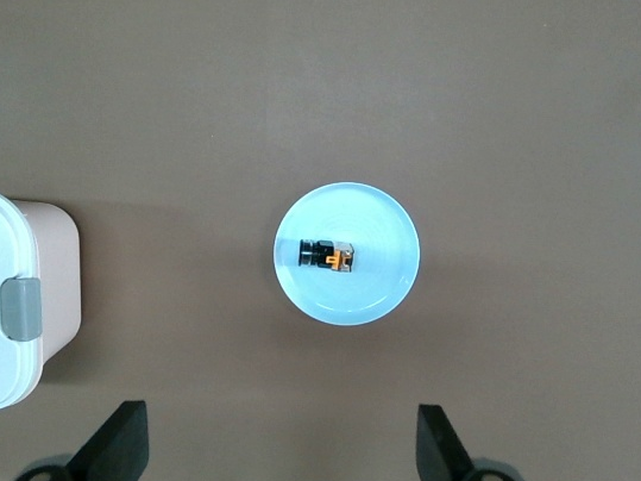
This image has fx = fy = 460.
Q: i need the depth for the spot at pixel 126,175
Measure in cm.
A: 60 cm
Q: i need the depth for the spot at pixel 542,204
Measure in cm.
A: 59 cm
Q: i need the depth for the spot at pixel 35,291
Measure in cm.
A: 47 cm
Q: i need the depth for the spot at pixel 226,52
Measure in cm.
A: 57 cm
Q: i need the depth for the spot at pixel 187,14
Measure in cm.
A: 56 cm
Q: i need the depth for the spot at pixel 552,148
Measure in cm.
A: 58 cm
